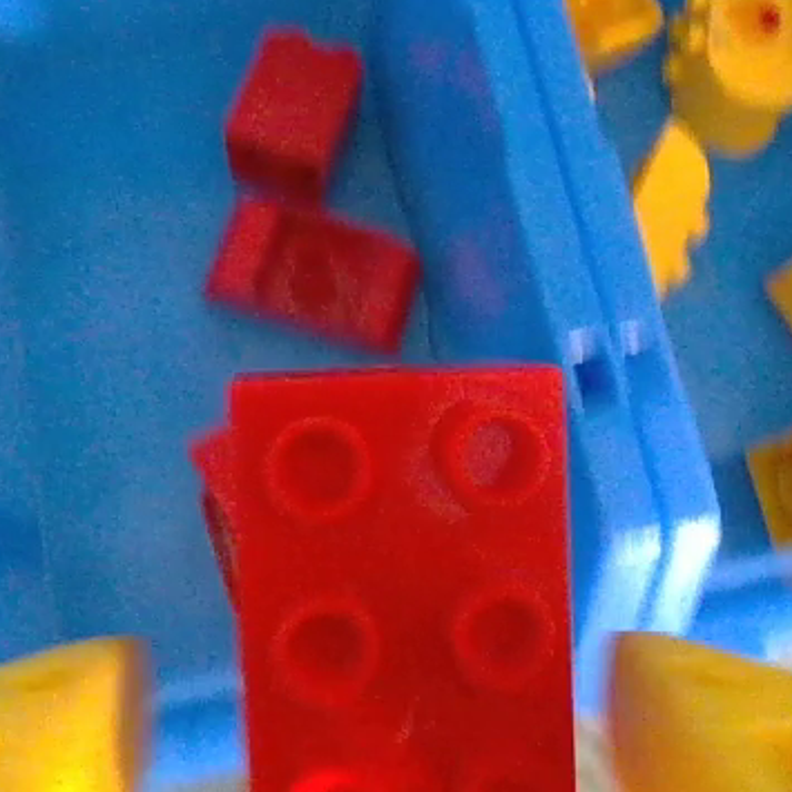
[INFO] width (the small red plastic brick near (291, 119)): 3 cm.
